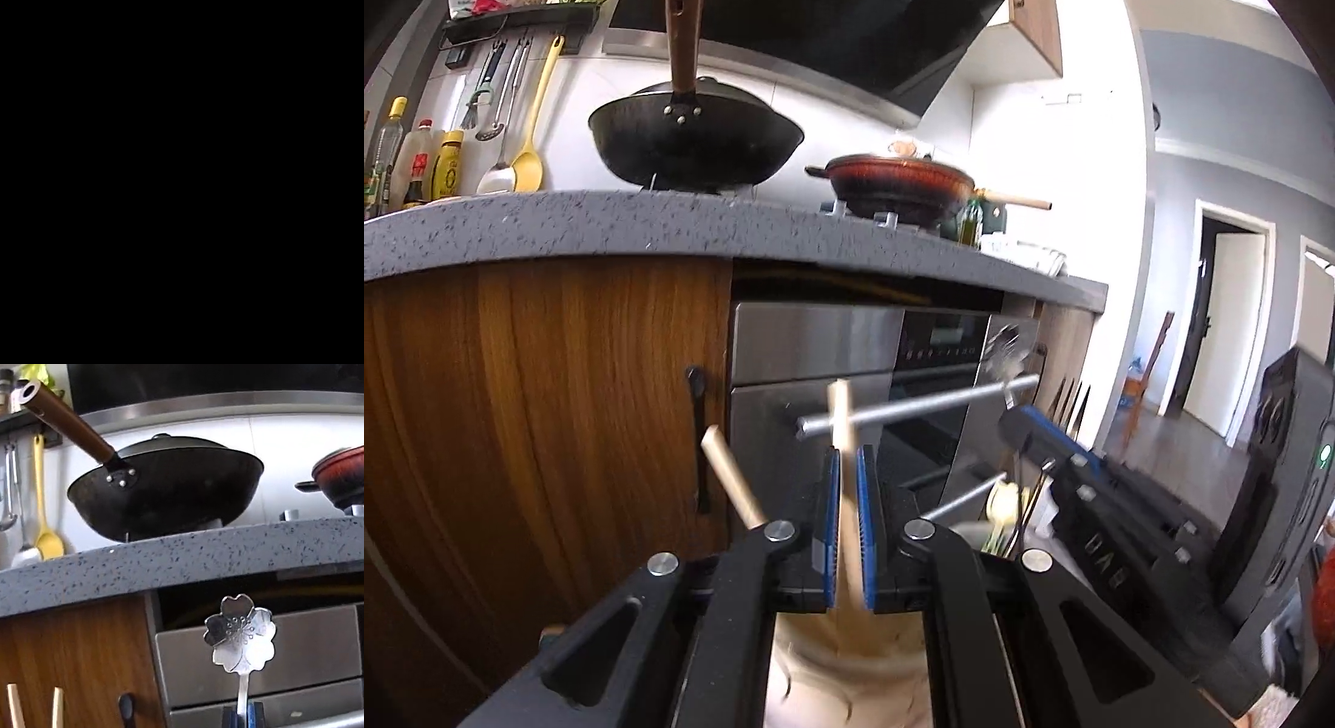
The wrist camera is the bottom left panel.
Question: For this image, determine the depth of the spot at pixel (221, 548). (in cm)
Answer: Close to 31.8 cm.

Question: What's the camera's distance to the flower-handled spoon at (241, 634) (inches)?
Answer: Maybe 5.2 in.

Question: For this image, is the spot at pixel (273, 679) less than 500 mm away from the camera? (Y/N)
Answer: Y.

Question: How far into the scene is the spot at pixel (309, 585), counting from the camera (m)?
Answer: 0.445 m.

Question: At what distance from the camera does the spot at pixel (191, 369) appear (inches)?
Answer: The depth is 34.4 in.

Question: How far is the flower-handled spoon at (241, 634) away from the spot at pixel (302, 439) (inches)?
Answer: Best guess: 36.2 in.

